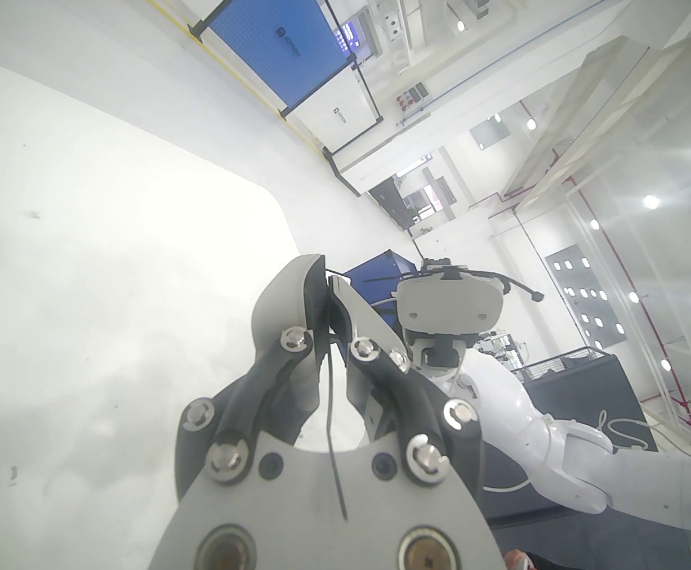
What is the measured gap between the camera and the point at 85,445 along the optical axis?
183mm

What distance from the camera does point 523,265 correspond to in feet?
19.61

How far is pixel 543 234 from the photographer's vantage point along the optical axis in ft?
19.44

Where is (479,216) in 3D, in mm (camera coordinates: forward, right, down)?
(6459, 3186, -1633)

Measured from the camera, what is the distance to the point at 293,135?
140.97 inches

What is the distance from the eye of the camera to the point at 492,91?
364.1 centimetres

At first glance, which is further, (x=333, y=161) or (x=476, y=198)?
(x=476, y=198)

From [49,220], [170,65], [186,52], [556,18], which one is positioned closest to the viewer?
[49,220]

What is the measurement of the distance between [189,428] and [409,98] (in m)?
4.95

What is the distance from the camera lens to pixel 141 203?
0.32 m

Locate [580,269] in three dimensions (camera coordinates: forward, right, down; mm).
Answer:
(5467, 4793, -304)

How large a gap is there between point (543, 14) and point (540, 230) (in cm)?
405.9

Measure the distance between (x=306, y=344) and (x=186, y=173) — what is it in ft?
1.48

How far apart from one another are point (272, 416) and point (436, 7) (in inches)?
232.35

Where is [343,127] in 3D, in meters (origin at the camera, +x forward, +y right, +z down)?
(4.077, -0.024, -2.438)

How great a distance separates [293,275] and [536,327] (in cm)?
686.6

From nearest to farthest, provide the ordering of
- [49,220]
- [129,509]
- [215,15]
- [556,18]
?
[129,509] < [49,220] < [215,15] < [556,18]

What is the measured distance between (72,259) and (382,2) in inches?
204.64

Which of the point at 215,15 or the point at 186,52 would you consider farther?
the point at 215,15

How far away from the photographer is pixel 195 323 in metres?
0.32

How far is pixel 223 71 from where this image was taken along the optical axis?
2462mm

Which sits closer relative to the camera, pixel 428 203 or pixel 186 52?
pixel 186 52

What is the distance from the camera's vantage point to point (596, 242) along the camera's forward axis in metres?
5.11
